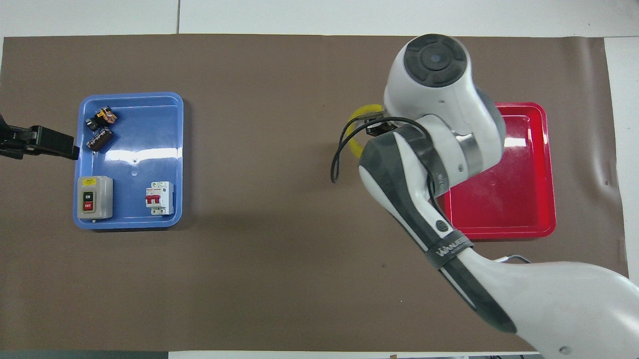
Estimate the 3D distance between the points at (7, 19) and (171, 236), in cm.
74.4
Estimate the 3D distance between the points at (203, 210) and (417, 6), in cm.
77.5
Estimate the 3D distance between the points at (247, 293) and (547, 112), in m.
0.869
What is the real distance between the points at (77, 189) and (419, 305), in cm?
86.7
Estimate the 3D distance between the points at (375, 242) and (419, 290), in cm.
15.5
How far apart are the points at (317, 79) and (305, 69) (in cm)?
4.2
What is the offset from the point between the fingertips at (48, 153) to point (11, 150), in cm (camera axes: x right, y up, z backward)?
2.0, -0.3, 8.6
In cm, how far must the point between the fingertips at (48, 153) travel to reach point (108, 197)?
30.5
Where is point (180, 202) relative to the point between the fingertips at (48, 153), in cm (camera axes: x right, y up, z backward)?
9.6, -9.7, -27.9
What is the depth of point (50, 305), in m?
0.816
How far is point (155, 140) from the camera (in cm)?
86.5
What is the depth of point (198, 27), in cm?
90.5
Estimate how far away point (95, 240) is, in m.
0.840
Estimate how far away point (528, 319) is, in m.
0.321
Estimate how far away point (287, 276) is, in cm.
83.6
